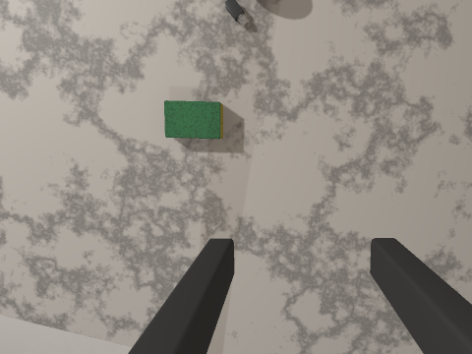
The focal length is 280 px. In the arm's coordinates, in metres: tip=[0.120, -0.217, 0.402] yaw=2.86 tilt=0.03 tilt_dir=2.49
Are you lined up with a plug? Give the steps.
Plug: at (236, 12)
Where the gripper would land: (282, 173)
Error right in the picture ≈ -0.066 m
Error up in the picture ≈ 0.245 m
Picture right, in the arm's axes = (cos(yaw), sin(yaw)) = (cos(2.86), sin(2.86)) = (-0.961, 0.278)
Picture up, in the arm's axes = (-sin(yaw), cos(yaw)) = (-0.278, -0.961)
Move = error right × picture right + error up × picture up = -0.066 × (-0.961, 0.278) + 0.245 × (-0.278, -0.961) = (-0.005, -0.254) m
New position = tip + move = (0.120, -0.217) + (-0.005, -0.254) = (0.115, -0.471) m
Length of the move = √((-0.005)² + (-0.254)²) = 0.254 m
Lined up (within 0.02 m)? 0.254 ≥ 0.02, so no
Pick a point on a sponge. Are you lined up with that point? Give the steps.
Sponge: at (194, 119)
Where the gripper would land: (282, 173)
Error right in the picture ≈ -0.133 m
Error up in the picture ≈ 0.089 m
Picture right, in the arm's axes = (cos(yaw), sin(yaw)) = (cos(2.86), sin(2.86)) = (-0.961, 0.278)
Picture up, in the arm's axes = (-sin(yaw), cos(yaw)) = (-0.278, -0.961)
Move = error right × picture right + error up × picture up = -0.133 × (-0.961, 0.278) + 0.089 × (-0.278, -0.961) = (0.103, -0.123) m
New position = tip + move = (0.120, -0.217) + (0.103, -0.123) = (0.223, -0.340) m
Length of the move = √(0.103² + (-0.123)²) = 0.160 m
Lined up (within 0.02 m)? 0.160 ≥ 0.02, so no
